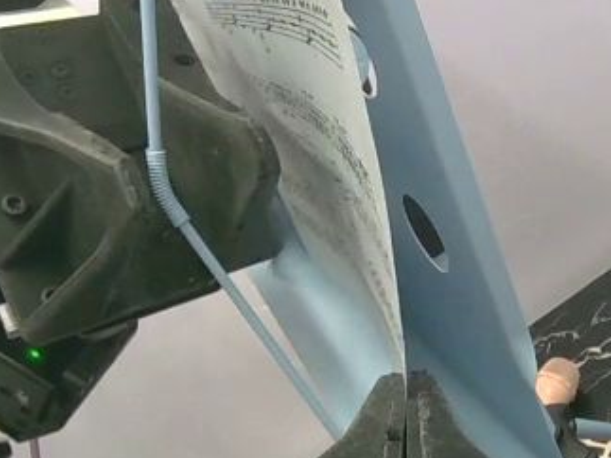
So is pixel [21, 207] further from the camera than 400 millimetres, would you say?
no
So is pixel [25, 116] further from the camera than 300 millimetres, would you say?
no
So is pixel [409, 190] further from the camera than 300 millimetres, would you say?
no
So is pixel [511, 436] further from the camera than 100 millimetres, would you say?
yes
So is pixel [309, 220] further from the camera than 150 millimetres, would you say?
yes
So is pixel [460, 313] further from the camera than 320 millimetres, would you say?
no
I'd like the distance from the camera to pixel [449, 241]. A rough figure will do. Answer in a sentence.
The camera sees pixel [449, 241] at a depth of 153 millimetres.
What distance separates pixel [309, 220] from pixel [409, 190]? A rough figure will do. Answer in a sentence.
The segment joining pixel [309, 220] and pixel [409, 190] has a length of 79 millimetres.
